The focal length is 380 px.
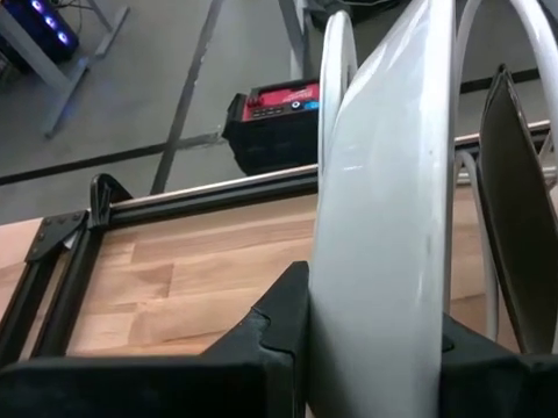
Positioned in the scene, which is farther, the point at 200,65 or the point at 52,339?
the point at 200,65

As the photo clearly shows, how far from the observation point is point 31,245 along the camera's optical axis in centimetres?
44.2

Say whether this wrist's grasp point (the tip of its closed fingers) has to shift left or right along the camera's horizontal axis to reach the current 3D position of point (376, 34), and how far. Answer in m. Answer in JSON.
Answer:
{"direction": "right", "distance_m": 0.488}

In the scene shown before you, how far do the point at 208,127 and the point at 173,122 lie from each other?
0.227 meters

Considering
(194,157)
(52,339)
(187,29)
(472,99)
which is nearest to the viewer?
(52,339)

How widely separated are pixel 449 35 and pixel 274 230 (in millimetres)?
314

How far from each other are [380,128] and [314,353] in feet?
0.165

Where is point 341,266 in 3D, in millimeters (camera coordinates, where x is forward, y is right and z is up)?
(79, 13, -12)

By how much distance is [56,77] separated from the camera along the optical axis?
7.630 feet

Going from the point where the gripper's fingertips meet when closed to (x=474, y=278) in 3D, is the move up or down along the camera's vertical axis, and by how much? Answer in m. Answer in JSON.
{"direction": "down", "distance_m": 0.036}

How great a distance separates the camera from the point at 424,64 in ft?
0.251

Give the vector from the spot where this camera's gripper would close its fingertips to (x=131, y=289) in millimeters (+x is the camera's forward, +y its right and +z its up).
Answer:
(287, -167, -63)

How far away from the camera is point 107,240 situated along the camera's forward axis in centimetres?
44.4

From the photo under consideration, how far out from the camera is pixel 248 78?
6.642 ft

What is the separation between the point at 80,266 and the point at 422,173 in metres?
0.422

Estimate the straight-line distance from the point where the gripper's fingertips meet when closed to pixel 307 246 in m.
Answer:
0.254

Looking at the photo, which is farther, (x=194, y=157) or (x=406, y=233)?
(x=194, y=157)

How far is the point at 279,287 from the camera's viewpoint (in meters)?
0.087

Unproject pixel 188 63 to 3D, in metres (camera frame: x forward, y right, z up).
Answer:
(2.296, -0.537, 0.876)

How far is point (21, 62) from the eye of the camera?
2747 mm

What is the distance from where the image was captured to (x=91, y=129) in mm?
2173

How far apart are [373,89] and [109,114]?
7.860 feet

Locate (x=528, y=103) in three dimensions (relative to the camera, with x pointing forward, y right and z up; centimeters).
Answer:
(142.3, 98.6, 41.6)

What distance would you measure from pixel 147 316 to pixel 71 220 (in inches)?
6.47

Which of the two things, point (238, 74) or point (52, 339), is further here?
point (238, 74)

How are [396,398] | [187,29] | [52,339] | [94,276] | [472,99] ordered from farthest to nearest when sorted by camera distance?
[187,29], [472,99], [94,276], [52,339], [396,398]

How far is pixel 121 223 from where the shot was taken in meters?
0.443
